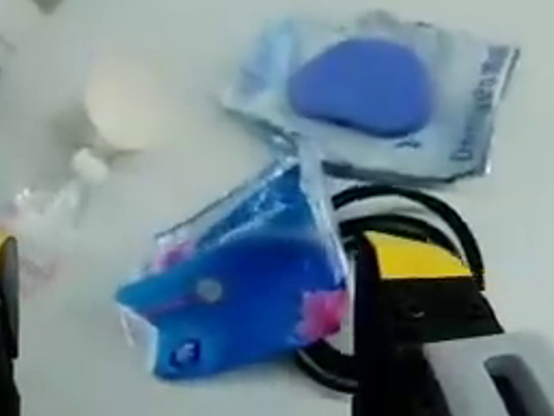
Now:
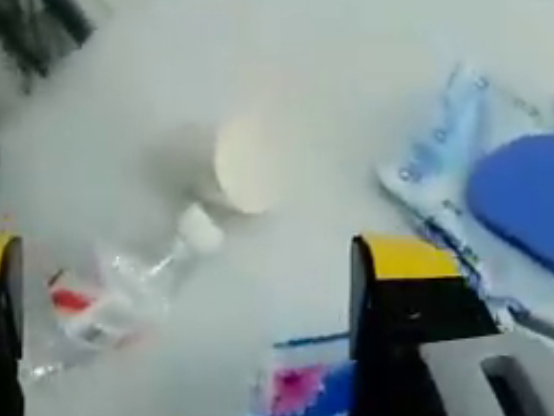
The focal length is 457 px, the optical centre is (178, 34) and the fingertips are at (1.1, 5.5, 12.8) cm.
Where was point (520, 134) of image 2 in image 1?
[326, 46]
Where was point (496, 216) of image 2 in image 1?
[316, 107]
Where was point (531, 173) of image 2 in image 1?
[340, 70]
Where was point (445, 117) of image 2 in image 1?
[264, 49]
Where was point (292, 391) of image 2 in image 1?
[172, 264]
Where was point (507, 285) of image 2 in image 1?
[331, 150]
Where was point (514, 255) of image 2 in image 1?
[336, 131]
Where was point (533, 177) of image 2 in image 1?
[342, 72]
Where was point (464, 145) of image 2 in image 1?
[283, 64]
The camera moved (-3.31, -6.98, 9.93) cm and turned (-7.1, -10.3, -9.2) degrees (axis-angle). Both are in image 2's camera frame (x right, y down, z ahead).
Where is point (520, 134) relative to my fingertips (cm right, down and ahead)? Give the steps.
Same point in image 1: (326, 46)
Lens distortion: too large to triangulate
Estimated depth ≈ 21.5 cm
Right of the camera ≈ 20.7 cm
Down from the camera ≈ 6.1 cm
Offset = (right, down, depth) - fingertips = (20.7, 6.1, 21.5) - (1.1, 5.5, 12.8) = (19.6, 0.6, 8.7) cm
Between the fingers? no
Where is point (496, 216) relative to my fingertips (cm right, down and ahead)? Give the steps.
Same point in image 1: (316, 107)
Lens distortion: too large to triangulate
Estimated depth ≈ 19.1 cm
Right of the camera ≈ 17.5 cm
Down from the camera ≈ 10.0 cm
Offset = (right, down, depth) - fingertips = (17.5, 10.0, 19.1) - (1.1, 5.5, 12.8) = (16.4, 4.5, 6.3) cm
Between the fingers? no
